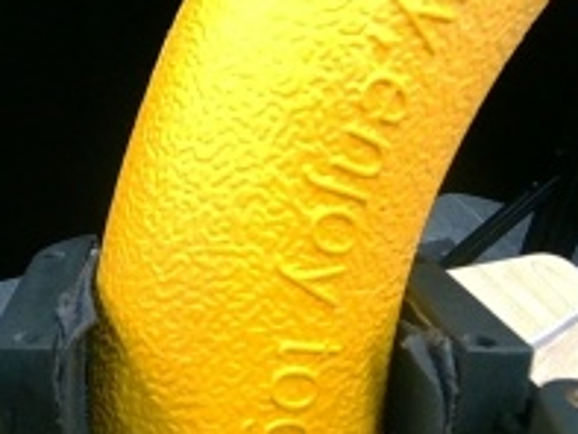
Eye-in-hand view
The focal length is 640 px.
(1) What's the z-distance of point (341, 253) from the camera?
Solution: About 76 mm from the camera.
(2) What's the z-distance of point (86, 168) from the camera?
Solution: About 1210 mm from the camera.
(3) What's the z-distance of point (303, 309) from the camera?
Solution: About 76 mm from the camera.
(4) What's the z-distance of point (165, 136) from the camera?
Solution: About 76 mm from the camera.
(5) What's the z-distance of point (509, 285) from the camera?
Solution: About 668 mm from the camera.
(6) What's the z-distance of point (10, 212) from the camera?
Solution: About 1213 mm from the camera.
